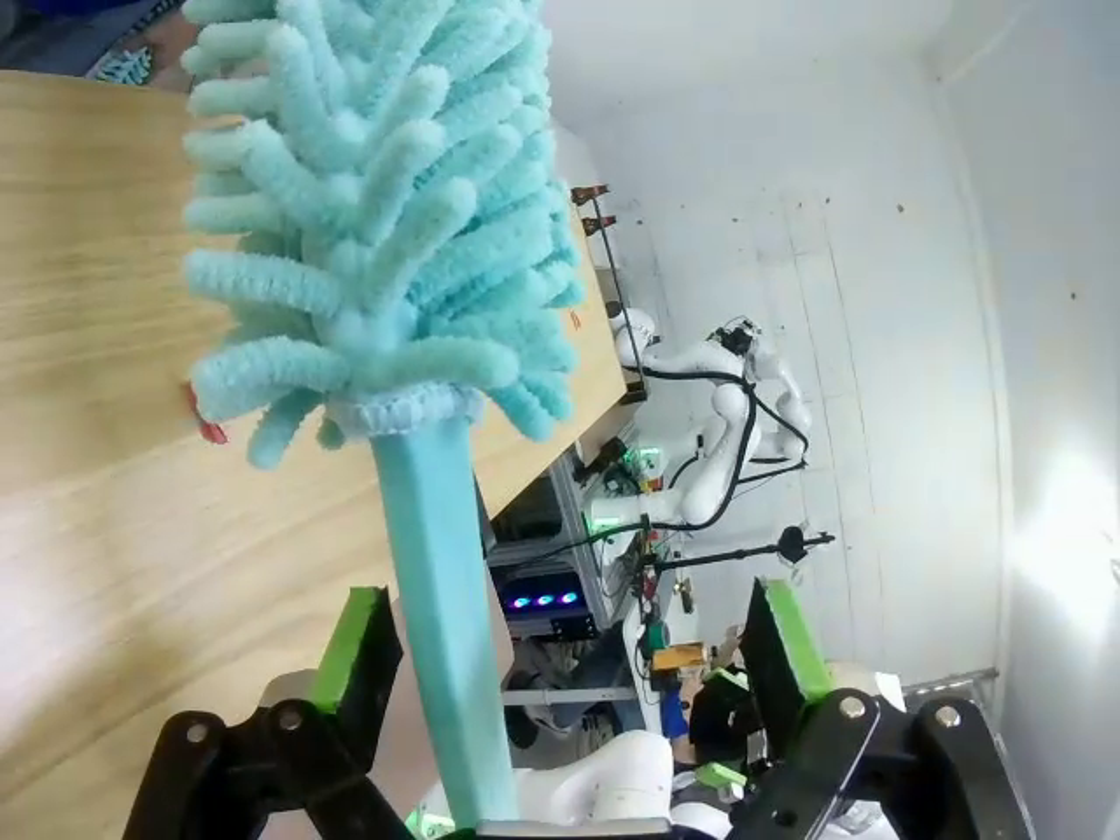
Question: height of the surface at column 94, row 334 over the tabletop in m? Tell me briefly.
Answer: It's 0.000 m up.

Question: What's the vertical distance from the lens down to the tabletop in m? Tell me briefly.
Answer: It's 0.327 m up.

